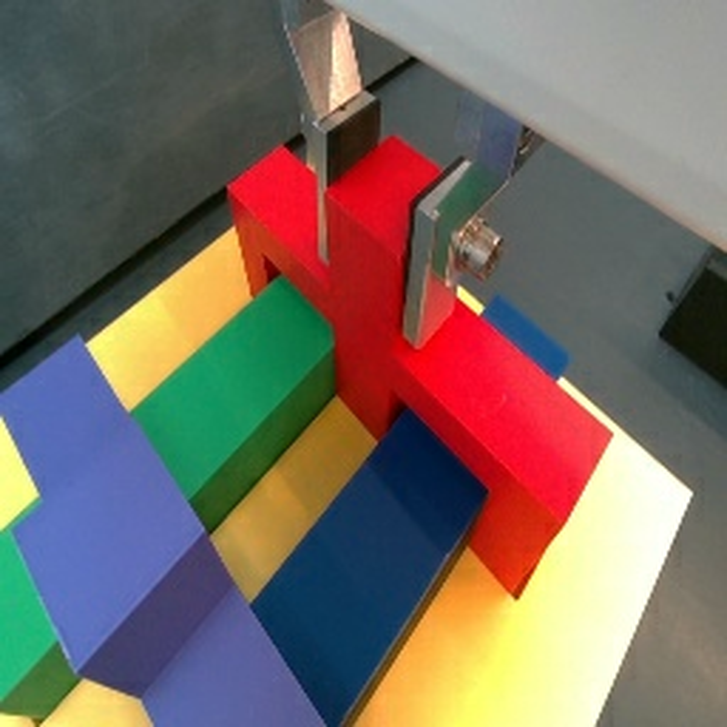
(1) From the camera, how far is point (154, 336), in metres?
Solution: Roughly 0.210 metres from the viewpoint.
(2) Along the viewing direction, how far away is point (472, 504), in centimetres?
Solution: It's roughly 14.9 centimetres from the lens.
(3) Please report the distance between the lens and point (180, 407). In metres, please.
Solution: Around 0.163 metres.
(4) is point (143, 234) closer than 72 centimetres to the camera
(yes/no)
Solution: yes
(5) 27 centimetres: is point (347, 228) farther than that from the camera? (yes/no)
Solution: no
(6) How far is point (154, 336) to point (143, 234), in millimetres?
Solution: Around 114 millimetres, point to point.
